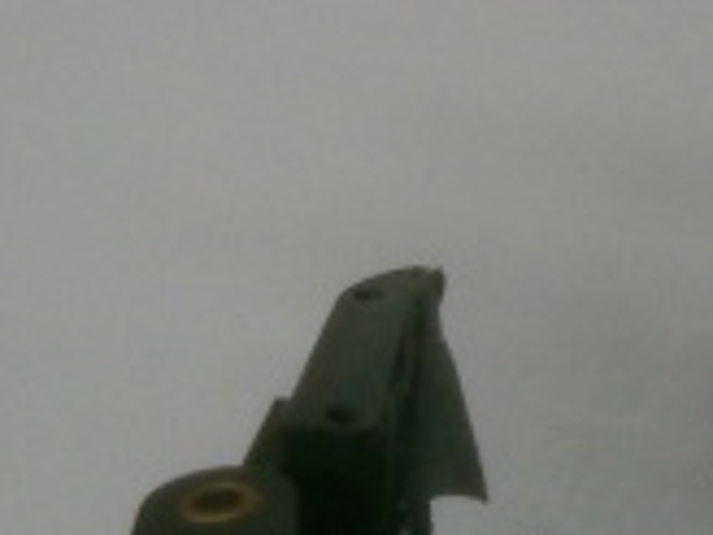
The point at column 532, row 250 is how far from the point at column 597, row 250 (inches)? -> 0.5 inches
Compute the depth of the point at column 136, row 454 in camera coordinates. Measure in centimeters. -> 17.7 centimeters
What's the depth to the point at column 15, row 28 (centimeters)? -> 24.2 centimeters
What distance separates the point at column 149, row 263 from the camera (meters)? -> 0.197 meters
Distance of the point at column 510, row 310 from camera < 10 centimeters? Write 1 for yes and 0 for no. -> 0
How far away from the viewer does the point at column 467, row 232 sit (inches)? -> 7.2 inches
